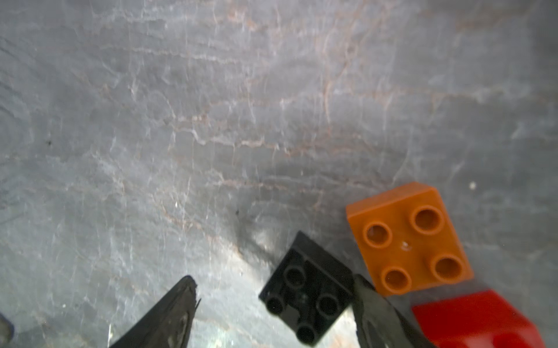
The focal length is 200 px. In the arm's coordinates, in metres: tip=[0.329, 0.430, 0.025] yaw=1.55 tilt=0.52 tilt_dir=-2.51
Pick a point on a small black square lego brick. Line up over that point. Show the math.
Small black square lego brick: pixel (307, 289)
Going straight down, the gripper lands at: (274, 284)
Gap right in the picture ≈ 0.017 m
Gap up in the picture ≈ 0.004 m
Picture right, in the arm's axes = (cos(yaw), sin(yaw)) = (cos(1.55), sin(1.55)) = (0.021, 1.000)
Picture up, in the arm's axes = (-sin(yaw), cos(yaw)) = (-1.000, 0.021)
Move = gap right × picture right + gap up × picture up = 0.017 × (0.021, 1.000) + 0.004 × (-1.000, 0.021) = (-0.004, 0.017) m
Target = tip + move = (0.329, 0.430) + (-0.004, 0.017) = (0.325, 0.447) m
Length of the move = √((-0.004)² + 0.017²) = 0.017 m
Lined up before moving (within 0.02 m)? 0.017 < 0.02, so yes
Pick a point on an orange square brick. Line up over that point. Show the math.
Orange square brick: pixel (407, 238)
Going straight down, the gripper lands at: (274, 284)
Gap right in the picture ≈ 0.053 m
Gap up in the picture ≈ 0.031 m
Picture right, in the arm's axes = (cos(yaw), sin(yaw)) = (cos(1.55), sin(1.55)) = (0.021, 1.000)
Picture up, in the arm's axes = (-sin(yaw), cos(yaw)) = (-1.000, 0.021)
Move = gap right × picture right + gap up × picture up = 0.053 × (0.021, 1.000) + 0.031 × (-1.000, 0.021) = (-0.030, 0.054) m
Target = tip + move = (0.329, 0.430) + (-0.030, 0.054) = (0.299, 0.484) m
Length of the move = √((-0.030)² + 0.054²) = 0.062 m
Lined up before moving (within 0.02 m)? 0.062 ≥ 0.02, so no
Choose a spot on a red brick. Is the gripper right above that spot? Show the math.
Red brick: pixel (477, 319)
Going straight down, the gripper lands at: (274, 284)
Gap right in the picture ≈ 0.079 m
Gap up in the picture ≈ 0.002 m
Picture right, in the arm's axes = (cos(yaw), sin(yaw)) = (cos(1.55), sin(1.55)) = (0.021, 1.000)
Picture up, in the arm's axes = (-sin(yaw), cos(yaw)) = (-1.000, 0.021)
Move = gap right × picture right + gap up × picture up = 0.079 × (0.021, 1.000) + 0.002 × (-1.000, 0.021) = (0.000, 0.079) m
Target = tip + move = (0.329, 0.430) + (0.000, 0.079) = (0.329, 0.509) m
Length of the move = √(0.000² + 0.079²) = 0.079 m
Lined up (within 0.02 m)? 0.079 ≥ 0.02, so no
